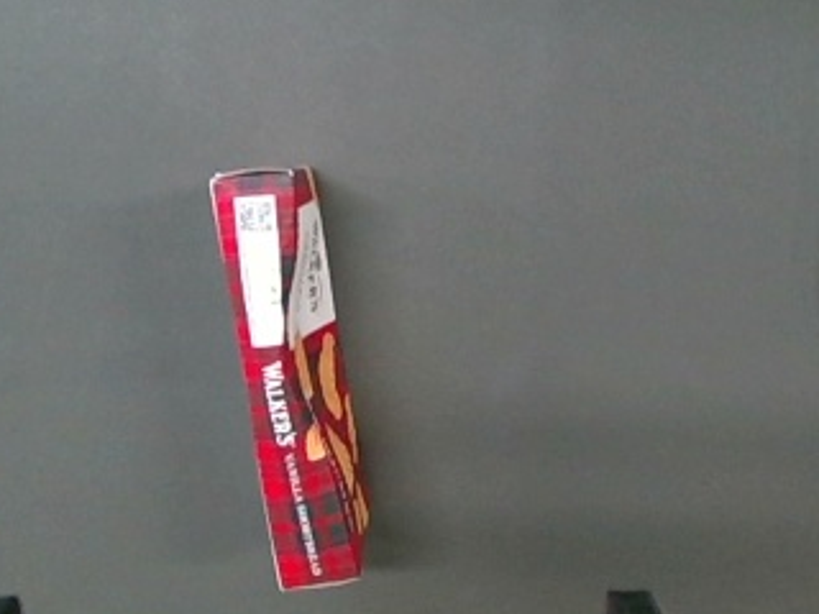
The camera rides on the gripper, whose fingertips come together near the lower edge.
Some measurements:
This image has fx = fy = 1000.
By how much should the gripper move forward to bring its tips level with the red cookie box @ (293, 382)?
35.3 centimetres.

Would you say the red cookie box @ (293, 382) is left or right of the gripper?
Left.

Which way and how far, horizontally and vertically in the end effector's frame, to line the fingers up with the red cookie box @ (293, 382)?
Left: 3.2 centimetres, then down: 5.9 centimetres.

